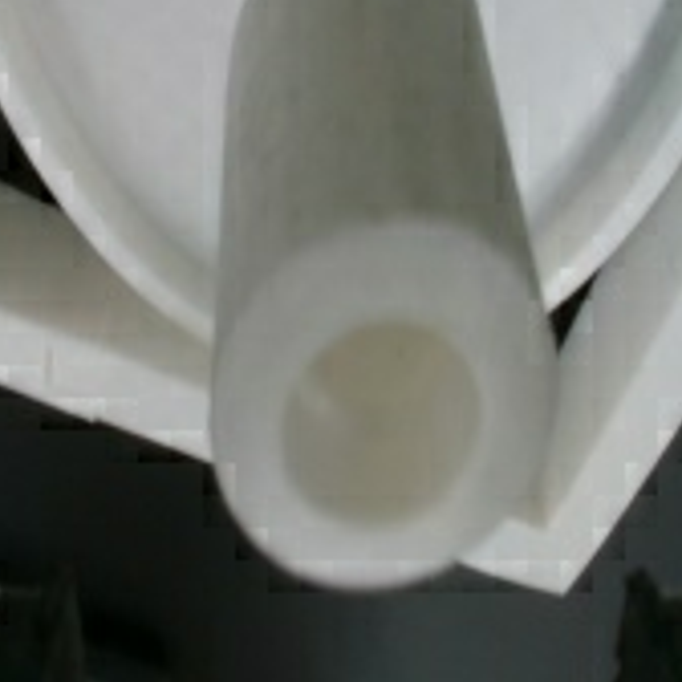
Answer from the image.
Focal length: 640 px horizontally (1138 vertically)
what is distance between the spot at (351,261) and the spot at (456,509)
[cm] 3.0
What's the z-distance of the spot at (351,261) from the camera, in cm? 6.6
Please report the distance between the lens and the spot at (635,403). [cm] 19.8
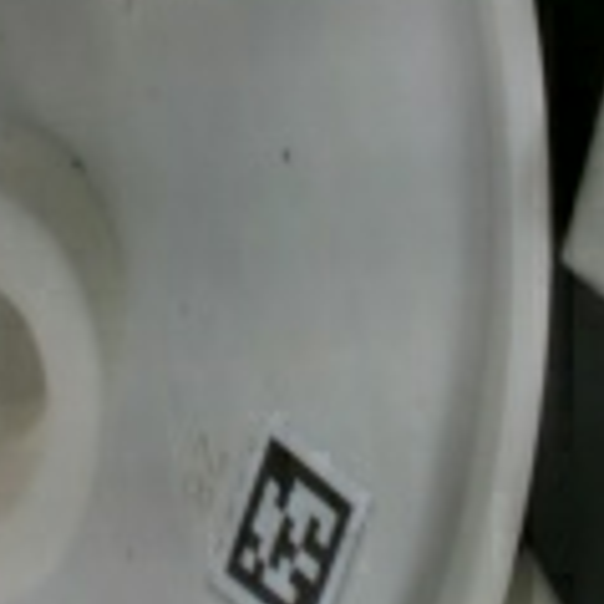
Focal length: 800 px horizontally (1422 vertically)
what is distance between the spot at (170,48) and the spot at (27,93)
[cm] 2.7
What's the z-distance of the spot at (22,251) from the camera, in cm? 12.8
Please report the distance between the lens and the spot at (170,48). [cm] 14.8
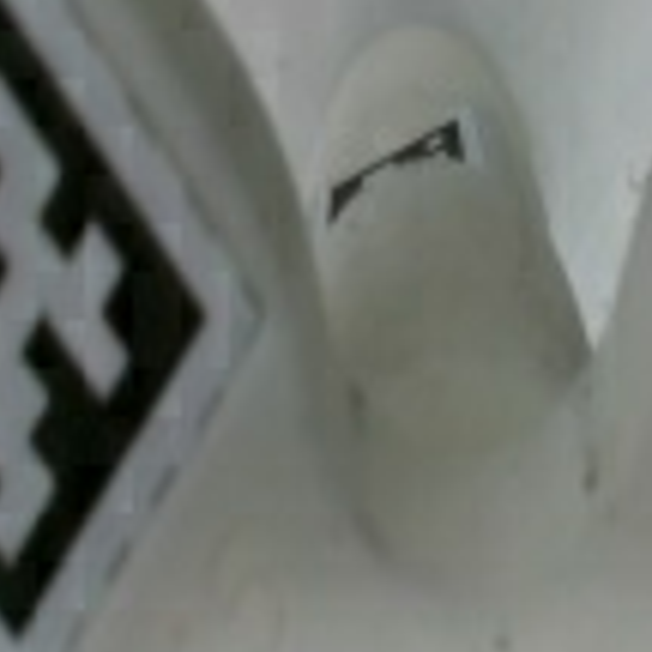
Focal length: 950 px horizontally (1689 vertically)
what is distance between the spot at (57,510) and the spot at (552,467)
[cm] 3.5
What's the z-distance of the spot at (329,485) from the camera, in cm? 6.4
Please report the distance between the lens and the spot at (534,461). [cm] 7.2
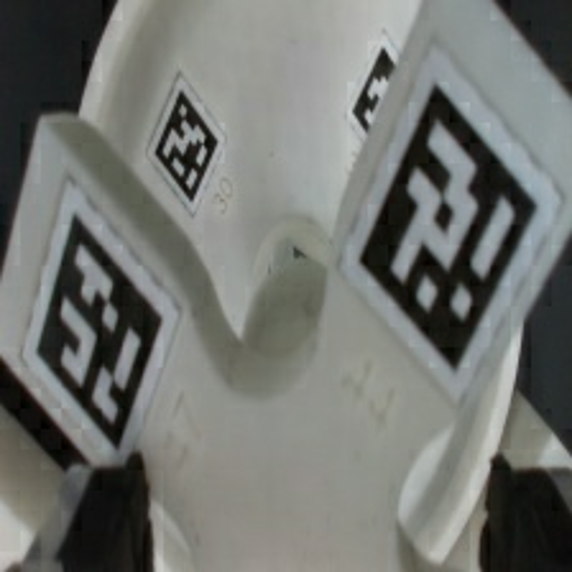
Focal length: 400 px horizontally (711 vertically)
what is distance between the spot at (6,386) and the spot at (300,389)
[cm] 18.9
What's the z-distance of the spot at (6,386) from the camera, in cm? 19.6
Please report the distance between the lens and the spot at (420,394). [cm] 6.9
